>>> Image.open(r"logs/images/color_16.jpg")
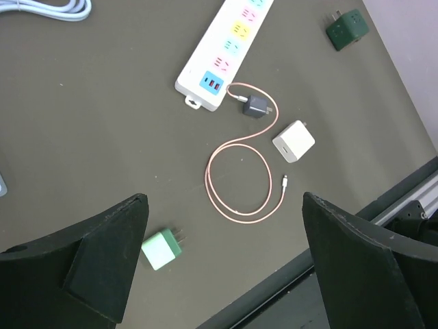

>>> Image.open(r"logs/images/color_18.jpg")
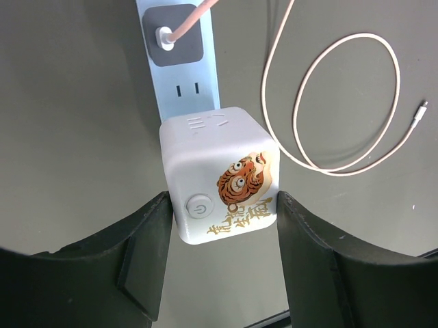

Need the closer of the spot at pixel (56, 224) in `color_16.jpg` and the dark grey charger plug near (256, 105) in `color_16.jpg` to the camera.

the spot at pixel (56, 224) in `color_16.jpg`

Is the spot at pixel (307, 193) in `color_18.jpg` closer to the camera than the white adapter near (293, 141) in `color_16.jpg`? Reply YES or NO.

YES

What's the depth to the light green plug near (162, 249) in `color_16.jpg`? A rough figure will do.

14 inches

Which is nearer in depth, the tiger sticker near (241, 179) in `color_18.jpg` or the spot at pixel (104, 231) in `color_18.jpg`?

the spot at pixel (104, 231) in `color_18.jpg`

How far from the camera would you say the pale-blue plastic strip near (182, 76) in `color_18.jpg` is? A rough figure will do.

7 inches

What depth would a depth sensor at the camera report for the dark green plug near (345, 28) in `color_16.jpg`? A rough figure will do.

22 inches

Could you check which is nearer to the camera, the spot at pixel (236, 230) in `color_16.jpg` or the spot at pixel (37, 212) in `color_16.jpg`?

the spot at pixel (37, 212) in `color_16.jpg`

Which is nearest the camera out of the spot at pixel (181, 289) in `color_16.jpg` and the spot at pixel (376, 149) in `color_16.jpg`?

the spot at pixel (181, 289) in `color_16.jpg`

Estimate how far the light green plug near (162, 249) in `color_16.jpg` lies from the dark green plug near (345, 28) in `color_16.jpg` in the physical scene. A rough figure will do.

22 inches

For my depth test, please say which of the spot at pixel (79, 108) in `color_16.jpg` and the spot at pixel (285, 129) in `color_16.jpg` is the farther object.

the spot at pixel (285, 129) in `color_16.jpg`

